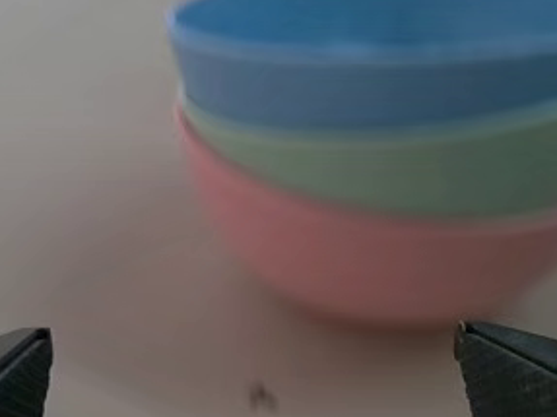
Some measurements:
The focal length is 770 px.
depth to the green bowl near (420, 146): 0.193 m
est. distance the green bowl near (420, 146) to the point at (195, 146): 0.069 m
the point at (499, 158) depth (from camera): 0.195 m
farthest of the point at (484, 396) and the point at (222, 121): The point at (222, 121)
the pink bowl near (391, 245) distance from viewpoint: 0.207 m
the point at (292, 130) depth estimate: 0.200 m
